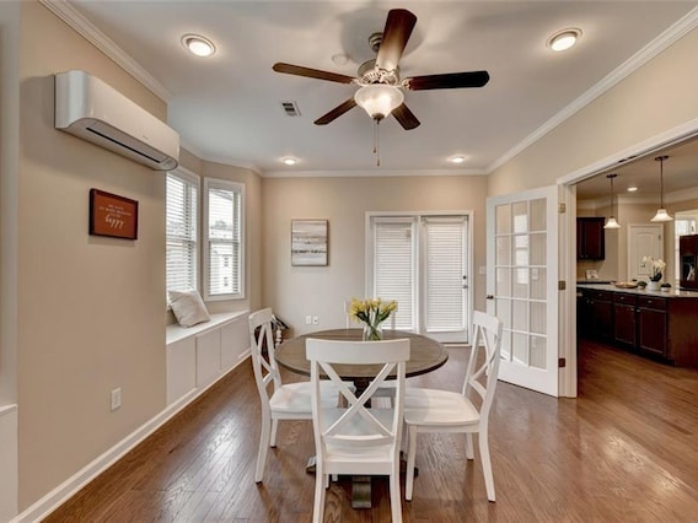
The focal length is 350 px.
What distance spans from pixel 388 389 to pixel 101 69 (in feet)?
9.08

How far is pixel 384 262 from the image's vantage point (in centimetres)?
518

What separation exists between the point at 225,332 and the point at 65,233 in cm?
222

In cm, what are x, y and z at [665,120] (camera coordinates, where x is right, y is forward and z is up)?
(188, 210, 84)

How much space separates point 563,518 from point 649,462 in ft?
3.12

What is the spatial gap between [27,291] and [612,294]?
252 inches

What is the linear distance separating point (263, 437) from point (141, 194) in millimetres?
1859

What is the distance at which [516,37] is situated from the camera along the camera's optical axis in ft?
6.79

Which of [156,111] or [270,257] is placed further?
[270,257]

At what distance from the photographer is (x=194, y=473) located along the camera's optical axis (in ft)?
7.02

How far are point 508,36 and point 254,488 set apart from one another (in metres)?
2.96

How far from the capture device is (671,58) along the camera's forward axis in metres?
2.04

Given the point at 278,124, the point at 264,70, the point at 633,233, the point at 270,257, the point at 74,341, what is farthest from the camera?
the point at 633,233

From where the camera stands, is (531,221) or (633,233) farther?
(633,233)

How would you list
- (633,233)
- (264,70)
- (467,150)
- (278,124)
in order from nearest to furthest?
1. (264,70)
2. (278,124)
3. (467,150)
4. (633,233)

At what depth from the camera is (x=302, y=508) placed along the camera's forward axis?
183cm

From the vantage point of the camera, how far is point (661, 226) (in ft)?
21.8

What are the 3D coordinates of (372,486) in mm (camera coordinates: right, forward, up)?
(135, 1997, -1269)

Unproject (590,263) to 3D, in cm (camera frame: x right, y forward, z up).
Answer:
(471, 690, -3)

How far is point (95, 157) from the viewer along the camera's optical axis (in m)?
2.12

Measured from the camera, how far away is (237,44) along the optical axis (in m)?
2.15

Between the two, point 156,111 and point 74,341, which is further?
point 156,111

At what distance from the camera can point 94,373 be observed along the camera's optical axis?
2.10 meters
